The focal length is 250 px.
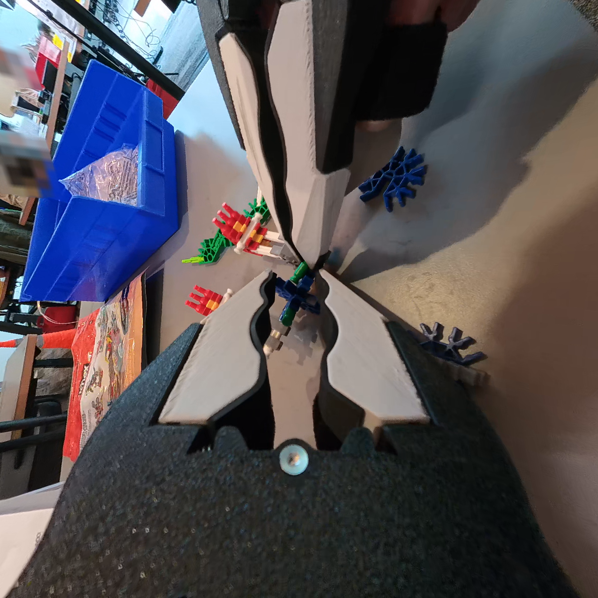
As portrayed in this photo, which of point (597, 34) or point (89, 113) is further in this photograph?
point (89, 113)

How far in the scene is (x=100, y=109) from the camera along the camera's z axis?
0.34 meters

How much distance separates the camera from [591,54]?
0.350 feet

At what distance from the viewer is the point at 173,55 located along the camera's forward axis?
262.4 centimetres

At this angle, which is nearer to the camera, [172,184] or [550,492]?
[550,492]

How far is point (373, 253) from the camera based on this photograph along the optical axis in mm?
154

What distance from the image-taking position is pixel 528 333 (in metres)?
0.10

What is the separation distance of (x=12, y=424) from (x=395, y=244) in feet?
5.25

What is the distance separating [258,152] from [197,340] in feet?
0.29

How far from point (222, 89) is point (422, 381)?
14.7 centimetres

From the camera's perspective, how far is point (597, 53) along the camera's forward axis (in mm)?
106

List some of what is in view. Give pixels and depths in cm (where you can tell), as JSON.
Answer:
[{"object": "orange printed packet", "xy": [103, 356], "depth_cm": 38.6}, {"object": "blue snowflake connector", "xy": [297, 297], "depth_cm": 14.4}, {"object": "blue bin", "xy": [97, 207], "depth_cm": 25.0}, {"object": "clear plastic bag", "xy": [106, 177]}]

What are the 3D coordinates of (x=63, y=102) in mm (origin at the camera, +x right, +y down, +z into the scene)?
(-1727, -1440, 1837)

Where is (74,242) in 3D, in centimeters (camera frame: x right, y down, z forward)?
(-25.9, -6.5, 28.9)

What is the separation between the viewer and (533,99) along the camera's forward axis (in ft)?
0.38

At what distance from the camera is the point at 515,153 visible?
118 millimetres

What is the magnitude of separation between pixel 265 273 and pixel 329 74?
79mm

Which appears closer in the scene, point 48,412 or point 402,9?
point 402,9
